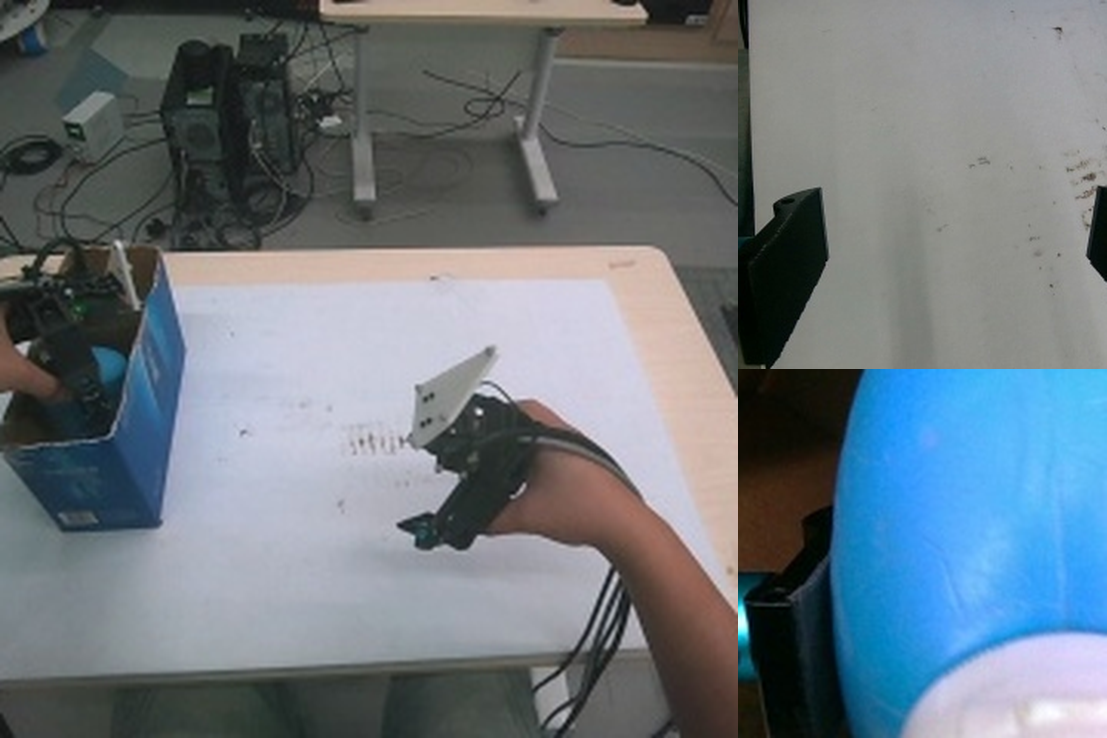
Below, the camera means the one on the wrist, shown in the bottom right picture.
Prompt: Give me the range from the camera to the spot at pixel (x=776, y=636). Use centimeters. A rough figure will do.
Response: ~7 cm

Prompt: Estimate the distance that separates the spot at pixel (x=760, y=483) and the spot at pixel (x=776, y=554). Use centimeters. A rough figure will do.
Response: ~4 cm

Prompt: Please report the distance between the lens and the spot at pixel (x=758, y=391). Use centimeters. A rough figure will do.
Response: ~21 cm

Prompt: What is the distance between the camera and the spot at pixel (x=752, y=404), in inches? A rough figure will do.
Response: ~8 in

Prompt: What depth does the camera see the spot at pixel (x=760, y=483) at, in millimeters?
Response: ~156 mm

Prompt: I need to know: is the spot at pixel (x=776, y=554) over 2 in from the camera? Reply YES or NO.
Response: YES

